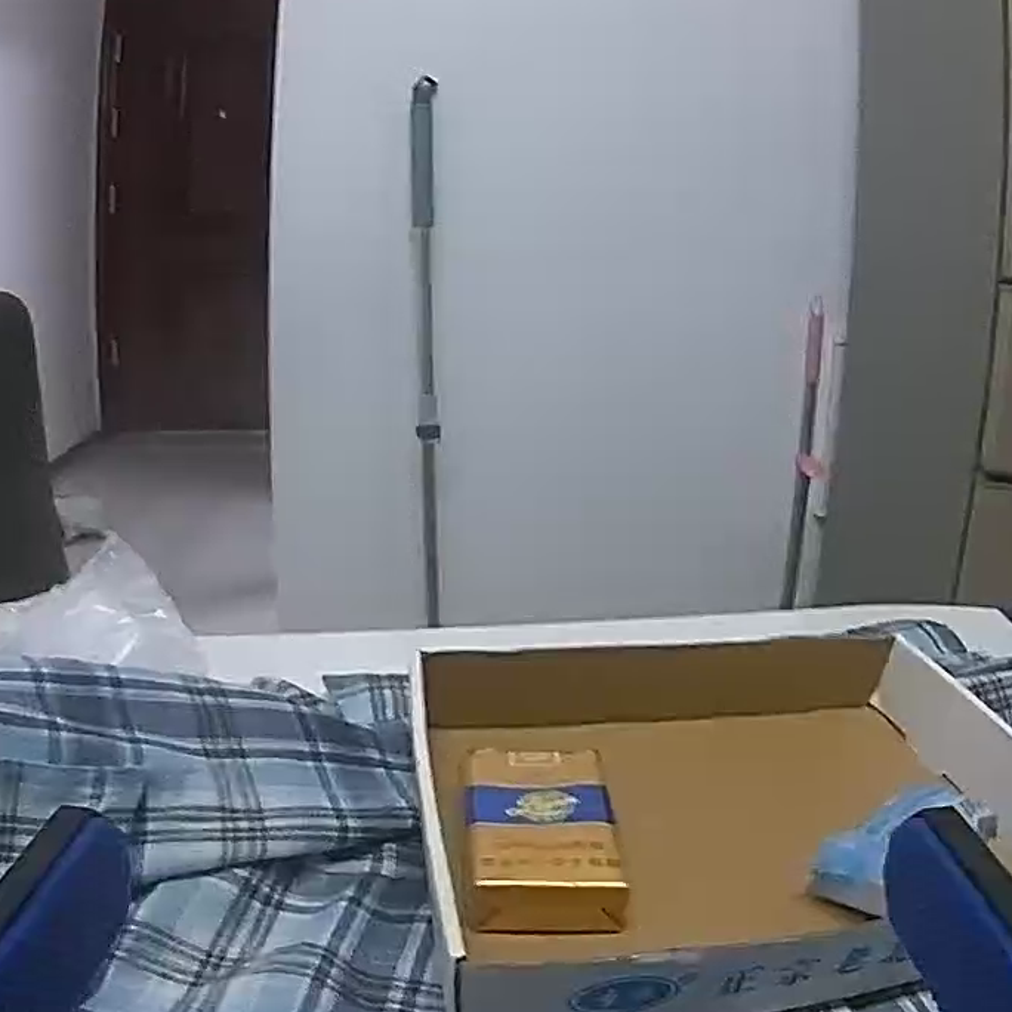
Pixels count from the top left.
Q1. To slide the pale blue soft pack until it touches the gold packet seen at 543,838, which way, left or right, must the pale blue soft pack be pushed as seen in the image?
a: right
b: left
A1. b: left

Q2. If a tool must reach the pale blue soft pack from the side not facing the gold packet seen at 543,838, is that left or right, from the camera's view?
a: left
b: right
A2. b: right

